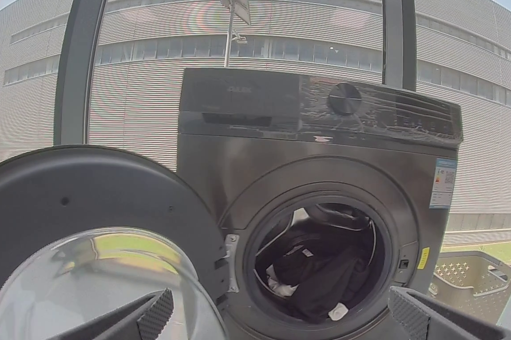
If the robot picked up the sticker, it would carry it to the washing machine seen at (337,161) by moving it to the left in the frame.
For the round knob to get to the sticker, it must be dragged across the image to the right.
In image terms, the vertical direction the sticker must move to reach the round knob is up.
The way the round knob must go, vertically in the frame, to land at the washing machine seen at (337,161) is down.
